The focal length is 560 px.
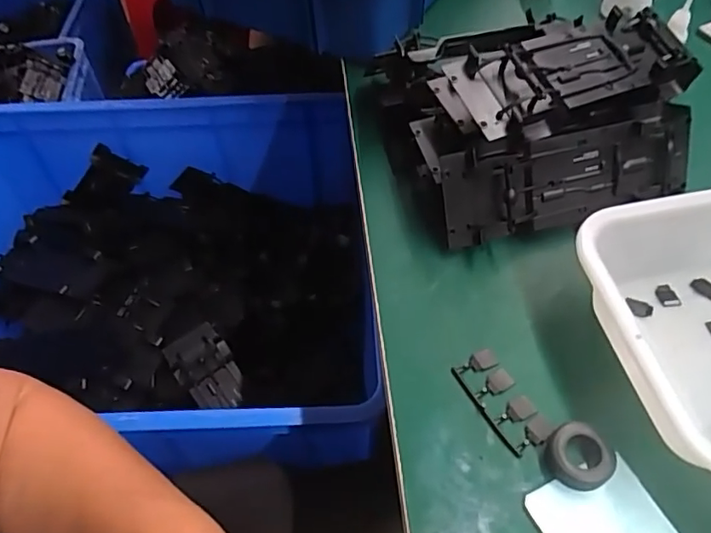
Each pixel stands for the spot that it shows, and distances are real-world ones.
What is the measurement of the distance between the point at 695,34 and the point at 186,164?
688 millimetres

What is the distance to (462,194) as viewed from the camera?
0.413m

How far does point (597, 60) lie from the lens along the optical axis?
42.4 cm

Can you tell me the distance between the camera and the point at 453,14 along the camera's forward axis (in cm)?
66.4

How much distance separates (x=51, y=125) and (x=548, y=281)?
0.744m

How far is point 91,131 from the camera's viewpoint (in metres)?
0.827

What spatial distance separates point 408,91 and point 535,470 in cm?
31.8

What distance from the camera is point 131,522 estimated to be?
0.244 meters

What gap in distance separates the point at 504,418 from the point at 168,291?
1.922 feet

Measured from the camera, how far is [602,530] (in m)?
0.319

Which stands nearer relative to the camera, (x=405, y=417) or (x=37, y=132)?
(x=405, y=417)

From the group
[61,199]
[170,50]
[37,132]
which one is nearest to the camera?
[37,132]

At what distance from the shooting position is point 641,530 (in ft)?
1.047

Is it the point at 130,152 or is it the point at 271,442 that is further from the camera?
the point at 130,152

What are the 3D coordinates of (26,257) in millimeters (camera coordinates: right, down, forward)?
(-482, -13, 820)

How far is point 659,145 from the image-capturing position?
418mm

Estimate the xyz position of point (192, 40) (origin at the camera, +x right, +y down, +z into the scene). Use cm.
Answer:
(-33.6, -46.7, 115.7)

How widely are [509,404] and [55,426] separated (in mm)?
269

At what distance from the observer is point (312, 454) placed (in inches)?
22.49

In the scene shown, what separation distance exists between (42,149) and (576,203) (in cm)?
77.6

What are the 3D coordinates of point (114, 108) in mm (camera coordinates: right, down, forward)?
(-348, -228, 807)

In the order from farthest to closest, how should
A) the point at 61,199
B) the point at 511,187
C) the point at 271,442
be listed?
the point at 61,199 → the point at 271,442 → the point at 511,187

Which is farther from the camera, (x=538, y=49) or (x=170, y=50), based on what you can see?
(x=170, y=50)
